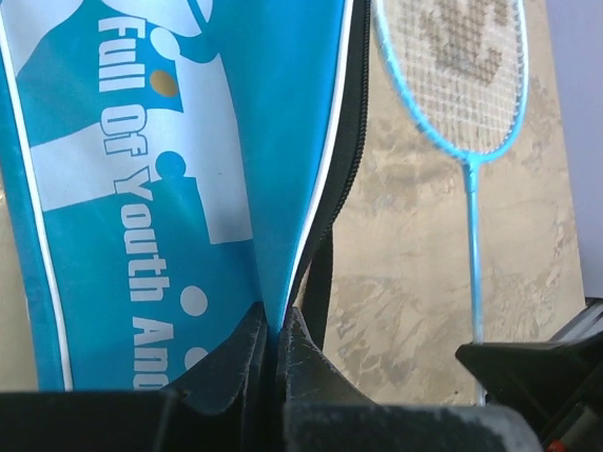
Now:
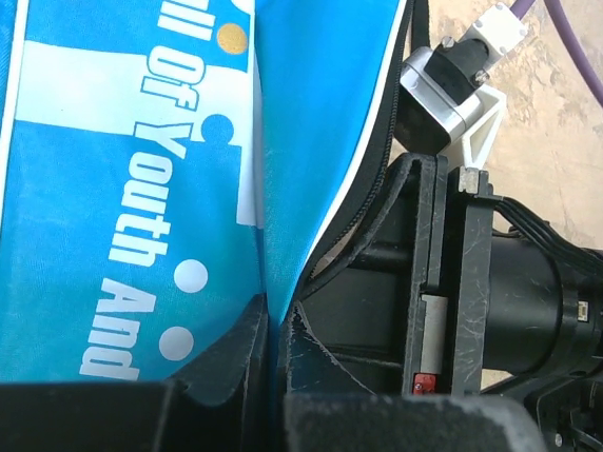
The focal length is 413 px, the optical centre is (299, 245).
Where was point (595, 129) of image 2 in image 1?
[524, 162]
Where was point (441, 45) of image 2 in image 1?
moved
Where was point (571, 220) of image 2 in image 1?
[499, 267]
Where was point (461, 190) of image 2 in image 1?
moved
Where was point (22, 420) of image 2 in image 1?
on the gripper
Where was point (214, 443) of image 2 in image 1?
on the gripper
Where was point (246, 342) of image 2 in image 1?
on the gripper
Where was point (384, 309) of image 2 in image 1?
out of view
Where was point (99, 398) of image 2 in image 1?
on the gripper
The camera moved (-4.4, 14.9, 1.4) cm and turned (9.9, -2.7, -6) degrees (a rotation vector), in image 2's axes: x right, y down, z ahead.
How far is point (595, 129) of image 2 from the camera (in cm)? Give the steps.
In image 1: (524, 162)
Lens distortion: small
With the camera's turn undone = (524, 162) rotated by (-9.9, 2.7, 6) degrees = (550, 258)
Shift in y = 258 - 129 = 129 px
Pixels from centre = 258 - 245 = 13 px
Depth = (focal length * move down - pixels from centre * move ahead) / shift = (413 * 14.9 - 13 * 1.4) / 129 = (6153.7 - 18.2) / 129 = 6135.5 / 129 = 47.6 cm
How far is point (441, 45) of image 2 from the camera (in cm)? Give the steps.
In image 1: it moved, so can't triangulate
Depth by eye ~ 16.6 cm
